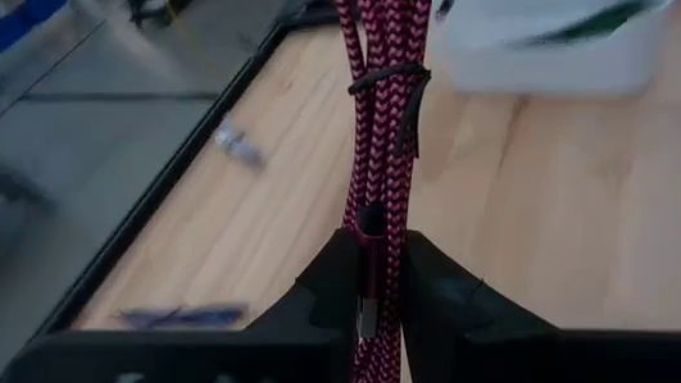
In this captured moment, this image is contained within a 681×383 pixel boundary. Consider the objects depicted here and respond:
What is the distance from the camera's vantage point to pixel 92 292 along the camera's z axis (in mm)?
468

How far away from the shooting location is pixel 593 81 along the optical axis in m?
0.351

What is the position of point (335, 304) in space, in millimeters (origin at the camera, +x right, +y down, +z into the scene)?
(-1, 18, 68)

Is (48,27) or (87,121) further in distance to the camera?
(48,27)

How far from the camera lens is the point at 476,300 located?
2.74 inches

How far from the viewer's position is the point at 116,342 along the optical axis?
0.034 metres

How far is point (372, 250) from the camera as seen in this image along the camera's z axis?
0.091 metres

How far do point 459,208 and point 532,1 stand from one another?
0.869 ft

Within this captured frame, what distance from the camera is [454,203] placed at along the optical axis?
0.352m

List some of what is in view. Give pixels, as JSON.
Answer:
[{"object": "dark band", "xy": [389, 72]}]

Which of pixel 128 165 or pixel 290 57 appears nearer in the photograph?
pixel 290 57

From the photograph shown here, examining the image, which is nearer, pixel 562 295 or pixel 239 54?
pixel 562 295

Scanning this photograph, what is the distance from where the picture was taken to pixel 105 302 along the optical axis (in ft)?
1.477

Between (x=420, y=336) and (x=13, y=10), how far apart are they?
5.675 metres

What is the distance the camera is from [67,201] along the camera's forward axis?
244.8 centimetres

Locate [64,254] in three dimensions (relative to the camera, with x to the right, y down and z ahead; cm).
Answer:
(-140.9, 32.2, 211.9)

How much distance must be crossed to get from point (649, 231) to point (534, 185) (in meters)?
0.083

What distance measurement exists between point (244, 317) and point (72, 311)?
0.227 meters
